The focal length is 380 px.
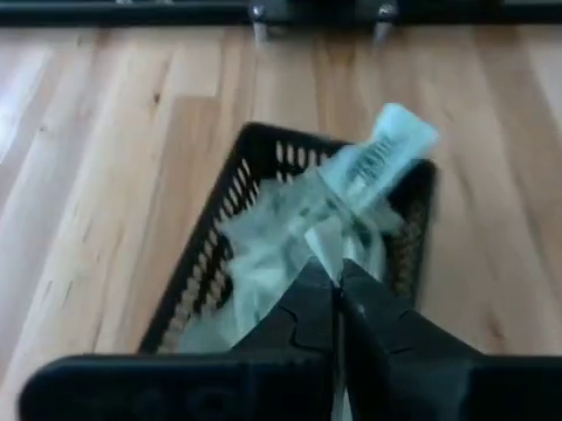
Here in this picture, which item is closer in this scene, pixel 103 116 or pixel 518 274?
pixel 518 274

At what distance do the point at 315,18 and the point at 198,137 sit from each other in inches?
5.73

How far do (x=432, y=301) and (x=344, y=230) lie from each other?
7.1 cm

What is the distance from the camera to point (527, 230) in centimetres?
23.6

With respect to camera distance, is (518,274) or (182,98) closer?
(518,274)

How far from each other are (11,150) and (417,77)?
0.322 meters

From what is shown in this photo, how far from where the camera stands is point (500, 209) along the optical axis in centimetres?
24.4

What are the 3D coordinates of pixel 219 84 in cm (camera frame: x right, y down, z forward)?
(-5.0, -10.4, 31.6)

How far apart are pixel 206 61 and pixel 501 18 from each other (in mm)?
268

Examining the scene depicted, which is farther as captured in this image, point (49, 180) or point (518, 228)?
point (49, 180)

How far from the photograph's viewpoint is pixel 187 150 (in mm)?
284

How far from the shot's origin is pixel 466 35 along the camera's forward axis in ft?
1.081

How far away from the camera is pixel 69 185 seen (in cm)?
27.6

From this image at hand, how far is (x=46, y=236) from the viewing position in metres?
0.256

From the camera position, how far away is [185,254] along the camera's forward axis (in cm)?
18.6

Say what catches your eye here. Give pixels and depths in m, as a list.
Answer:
- sachet (381, 158): 0.201 m

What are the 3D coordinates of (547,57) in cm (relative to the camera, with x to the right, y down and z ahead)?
(22.9, -13.1, 31.1)

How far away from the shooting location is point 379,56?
12.67 inches
